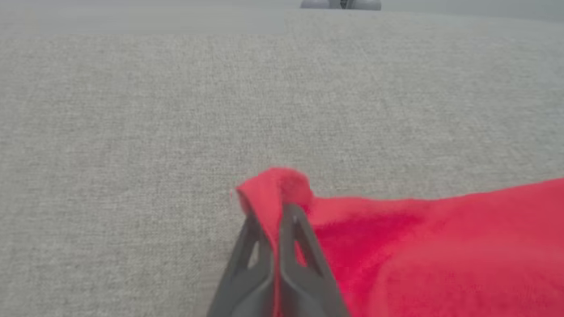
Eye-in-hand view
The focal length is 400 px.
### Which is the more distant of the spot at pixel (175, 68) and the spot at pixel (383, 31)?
the spot at pixel (383, 31)

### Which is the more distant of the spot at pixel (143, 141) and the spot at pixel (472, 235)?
the spot at pixel (143, 141)

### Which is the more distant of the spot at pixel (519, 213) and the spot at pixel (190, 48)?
the spot at pixel (190, 48)

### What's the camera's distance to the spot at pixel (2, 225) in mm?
roughly 133 millimeters

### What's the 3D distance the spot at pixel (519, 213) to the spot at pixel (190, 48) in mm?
roughly 179 millimeters

